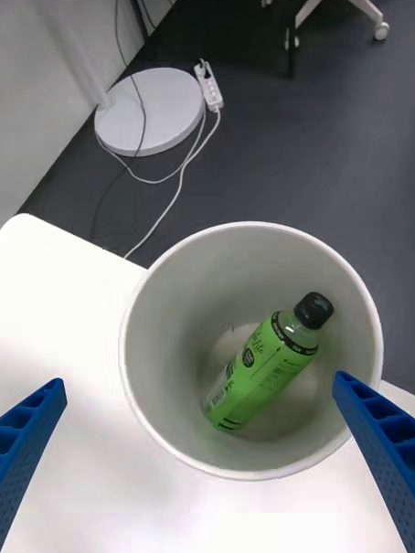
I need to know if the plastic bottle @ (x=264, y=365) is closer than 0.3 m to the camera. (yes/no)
no

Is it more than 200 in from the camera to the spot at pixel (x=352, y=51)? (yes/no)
no

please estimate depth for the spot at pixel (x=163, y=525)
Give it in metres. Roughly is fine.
That's 0.43 m.

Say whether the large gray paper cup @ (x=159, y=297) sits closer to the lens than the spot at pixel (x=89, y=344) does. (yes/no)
yes

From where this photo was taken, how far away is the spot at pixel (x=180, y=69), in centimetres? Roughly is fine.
About 193 cm.

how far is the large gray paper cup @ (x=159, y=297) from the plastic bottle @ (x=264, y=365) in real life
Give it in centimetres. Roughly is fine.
I get 13 cm.

